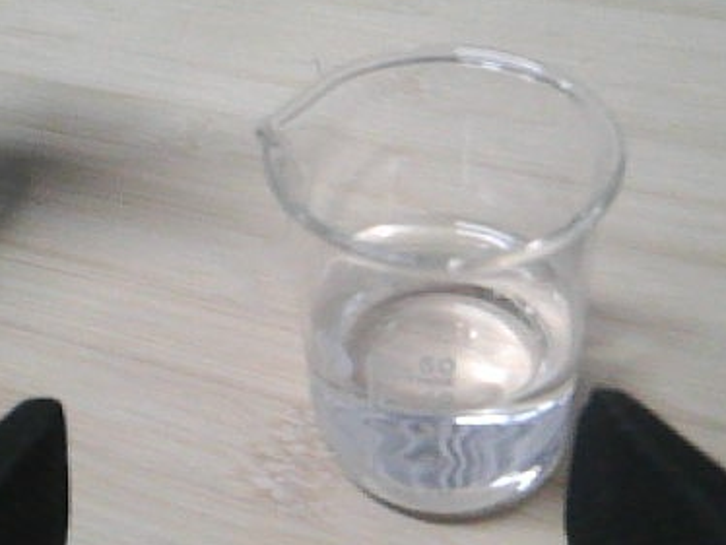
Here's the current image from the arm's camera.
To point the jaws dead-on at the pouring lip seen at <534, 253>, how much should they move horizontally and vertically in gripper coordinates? right by 0.026 m, up by 0.022 m
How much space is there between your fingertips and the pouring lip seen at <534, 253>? roughly 0.036 m
